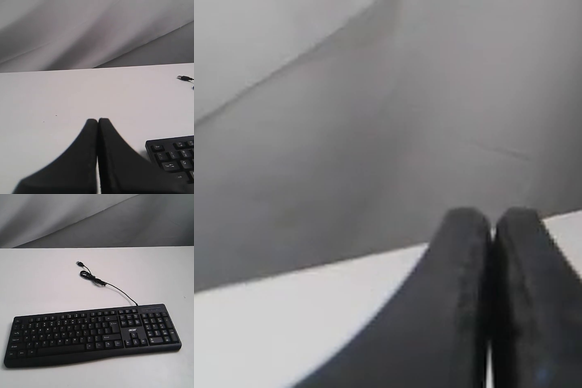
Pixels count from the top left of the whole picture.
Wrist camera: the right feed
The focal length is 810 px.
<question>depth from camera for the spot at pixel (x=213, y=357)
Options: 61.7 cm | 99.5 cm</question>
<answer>61.7 cm</answer>
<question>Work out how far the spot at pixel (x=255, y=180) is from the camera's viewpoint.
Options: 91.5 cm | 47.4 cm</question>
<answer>91.5 cm</answer>
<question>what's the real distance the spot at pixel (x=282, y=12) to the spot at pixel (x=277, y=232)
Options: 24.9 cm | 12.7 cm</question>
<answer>24.9 cm</answer>
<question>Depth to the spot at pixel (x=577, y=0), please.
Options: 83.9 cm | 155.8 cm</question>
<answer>83.9 cm</answer>
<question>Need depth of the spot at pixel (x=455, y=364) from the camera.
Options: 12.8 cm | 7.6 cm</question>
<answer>7.6 cm</answer>
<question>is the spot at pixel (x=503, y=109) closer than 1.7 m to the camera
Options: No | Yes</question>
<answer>Yes</answer>
